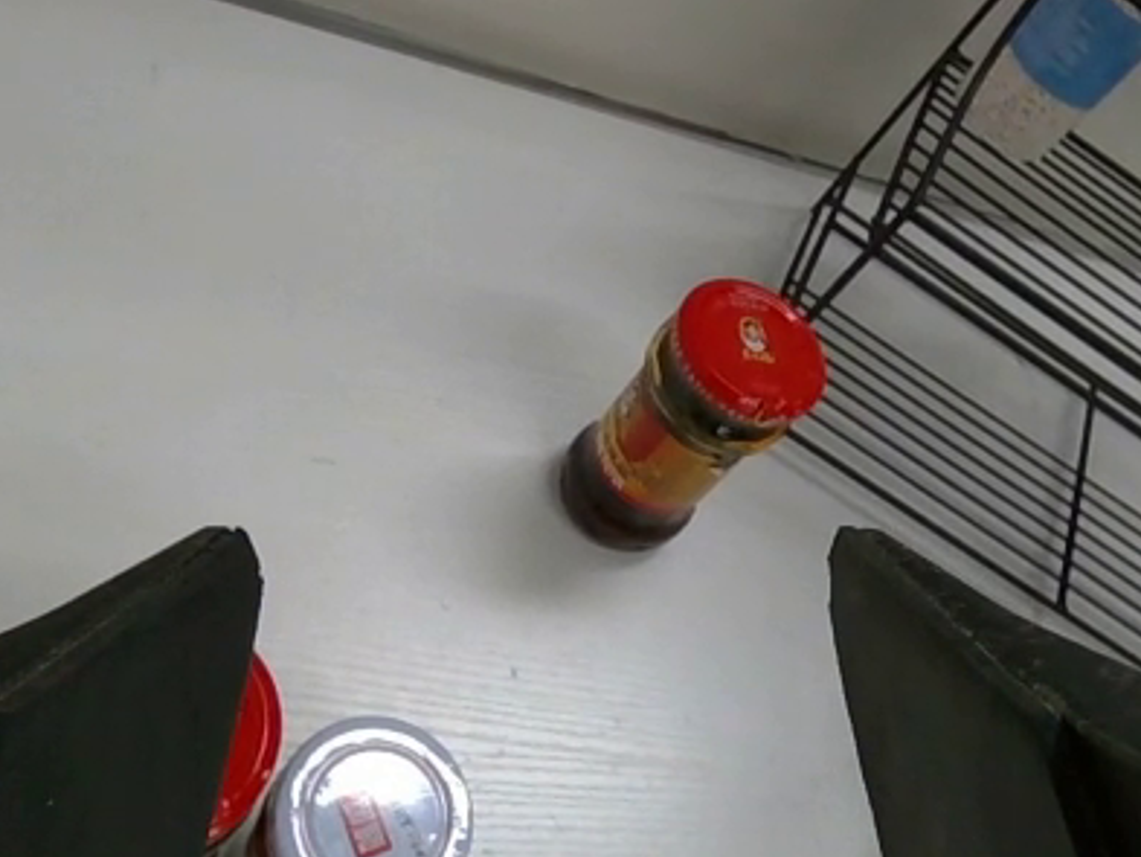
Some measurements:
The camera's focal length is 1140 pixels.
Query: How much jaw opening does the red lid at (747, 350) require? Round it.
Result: 6 cm
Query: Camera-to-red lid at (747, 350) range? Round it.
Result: 44 cm
